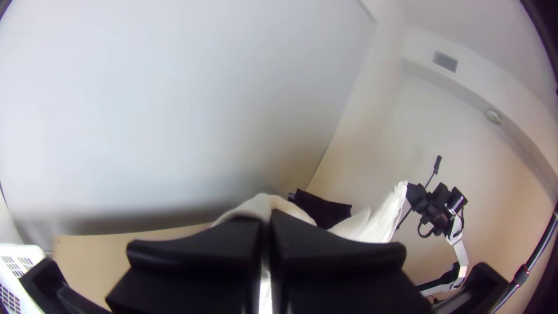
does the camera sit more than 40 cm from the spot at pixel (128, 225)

yes

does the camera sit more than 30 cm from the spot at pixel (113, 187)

yes

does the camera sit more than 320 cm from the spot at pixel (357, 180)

no

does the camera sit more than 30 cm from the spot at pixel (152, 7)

yes

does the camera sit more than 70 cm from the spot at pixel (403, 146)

yes

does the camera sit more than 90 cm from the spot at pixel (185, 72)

no

